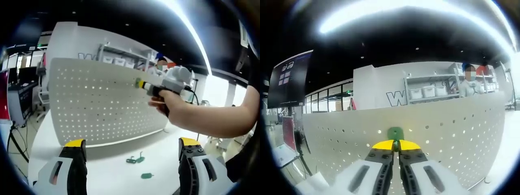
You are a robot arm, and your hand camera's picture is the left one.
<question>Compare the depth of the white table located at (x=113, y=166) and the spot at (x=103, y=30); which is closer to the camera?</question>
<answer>the white table located at (x=113, y=166)</answer>
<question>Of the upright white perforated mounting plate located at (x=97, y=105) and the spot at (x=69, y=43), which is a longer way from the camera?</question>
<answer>It's the spot at (x=69, y=43).</answer>
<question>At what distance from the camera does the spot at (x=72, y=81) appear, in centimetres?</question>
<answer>About 22.8 cm from the camera.</answer>
